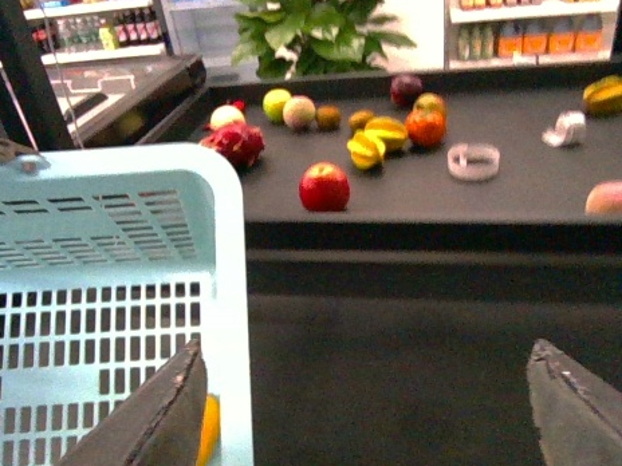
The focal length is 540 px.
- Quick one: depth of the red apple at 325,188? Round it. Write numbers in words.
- Thirty-eight inches
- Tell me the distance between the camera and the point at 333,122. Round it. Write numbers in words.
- Fifty-two inches
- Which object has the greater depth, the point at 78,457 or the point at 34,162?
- The point at 34,162
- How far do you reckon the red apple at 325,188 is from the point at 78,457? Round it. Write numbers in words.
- Thirty-six inches
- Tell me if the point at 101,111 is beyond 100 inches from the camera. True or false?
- False
